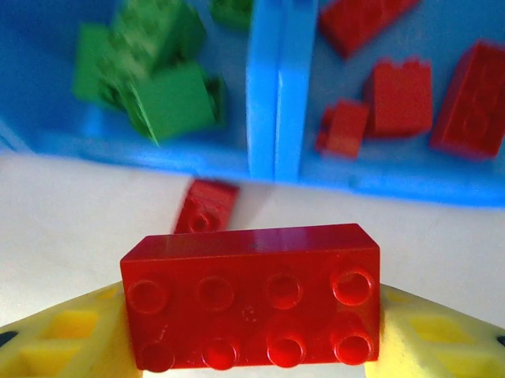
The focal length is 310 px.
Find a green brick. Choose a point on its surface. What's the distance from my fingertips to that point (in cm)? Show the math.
Where the fingertips would meet: pixel (255, 299), depth: about 9.4 cm
Green brick: pixel (170, 104), depth: about 16.4 cm
Ahead = object depth - fingertip depth = 16.4 - 9.4 = 7.0 cm
Right of the fingertips: about -4.4 cm
Down from the fingertips: about -7.9 cm
Total distance = sqrt(ahead^2 + right^2 + down^2) = sqrt(7.0^2 + (-4.4)^2 + (-7.9)^2) = 11.4 cm
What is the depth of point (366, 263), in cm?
7.3
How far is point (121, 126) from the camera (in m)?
0.223
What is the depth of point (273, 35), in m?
0.108
